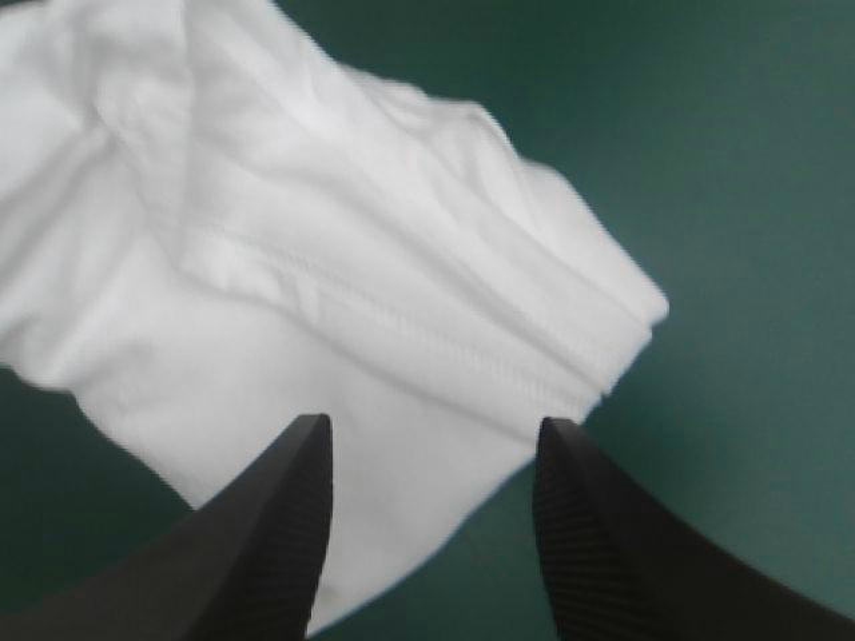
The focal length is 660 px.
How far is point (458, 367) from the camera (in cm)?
20.5
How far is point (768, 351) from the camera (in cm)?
19.1
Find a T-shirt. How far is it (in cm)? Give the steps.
Position in the image: (309, 281)
Edge pixels: (104, 433), (405, 85)
Apparent size = √((405 - 104)² + (433 - 85)²) = 460 px
Physical size ≈ 15.8 cm
Depth = focal length · physical size / apparent size = 660 · 15.8 / 460 = 22.7 cm
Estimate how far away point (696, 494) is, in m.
0.192
